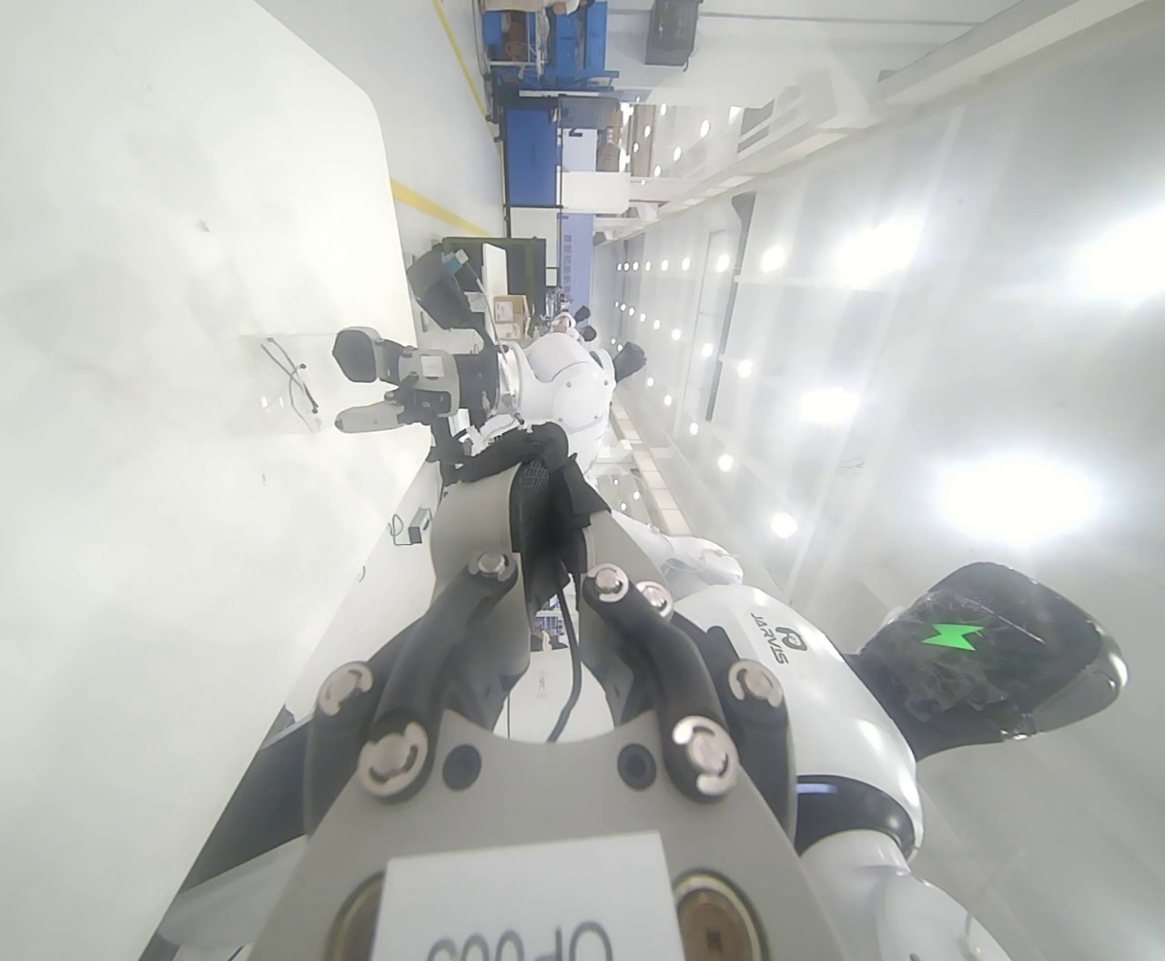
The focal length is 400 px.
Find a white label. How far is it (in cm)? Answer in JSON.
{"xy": [596, 899], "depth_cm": 4.8}
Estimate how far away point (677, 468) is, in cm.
689.1
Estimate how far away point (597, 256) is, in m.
6.815
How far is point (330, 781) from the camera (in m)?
0.064
